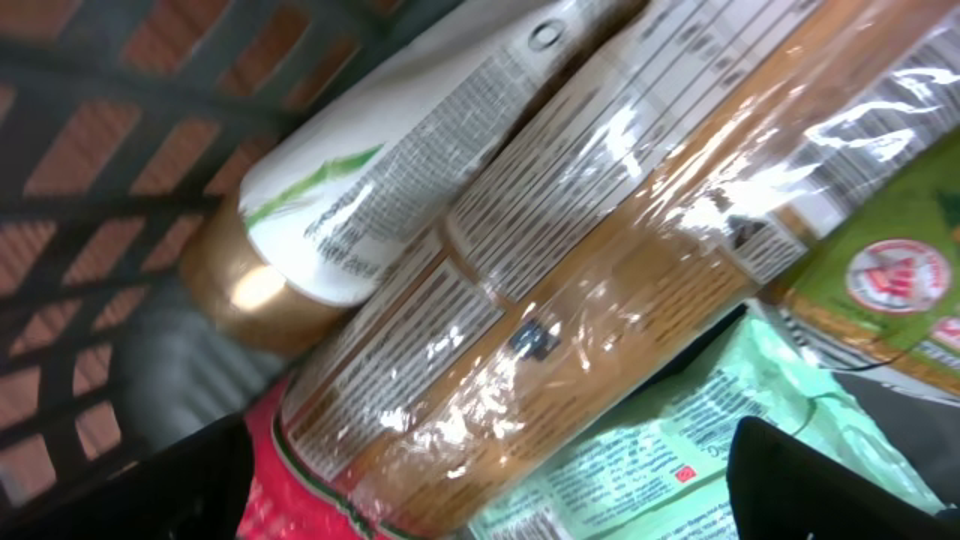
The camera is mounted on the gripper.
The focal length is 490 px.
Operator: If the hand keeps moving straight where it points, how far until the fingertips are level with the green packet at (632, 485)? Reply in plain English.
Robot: 40 mm forward.
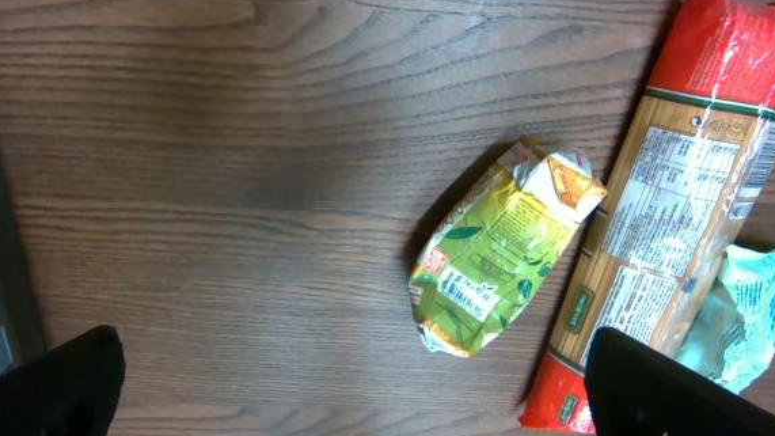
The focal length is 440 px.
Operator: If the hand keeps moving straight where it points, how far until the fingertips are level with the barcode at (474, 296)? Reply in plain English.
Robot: 138 mm forward.
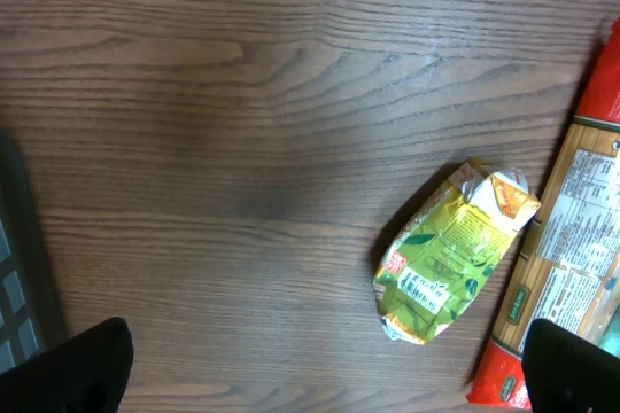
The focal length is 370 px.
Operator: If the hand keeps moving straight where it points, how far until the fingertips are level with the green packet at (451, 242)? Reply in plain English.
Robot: 139 mm forward.
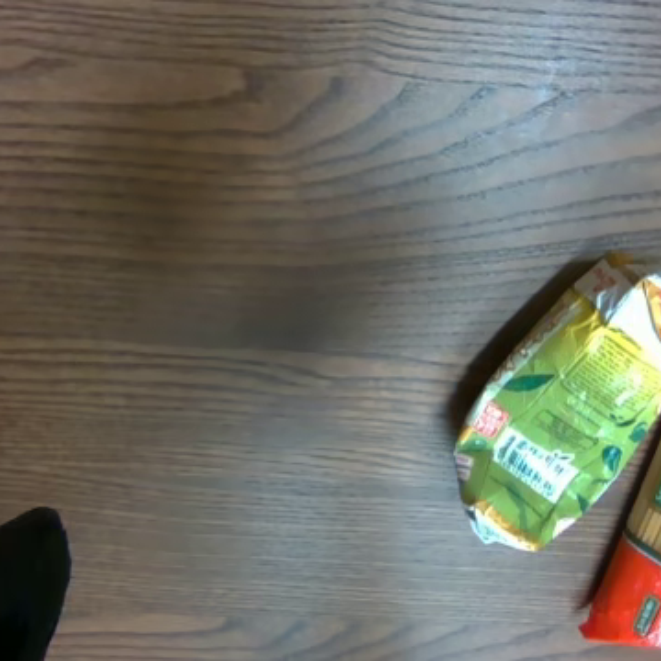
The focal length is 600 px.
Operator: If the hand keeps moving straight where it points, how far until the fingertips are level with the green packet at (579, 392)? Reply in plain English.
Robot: 138 mm forward.
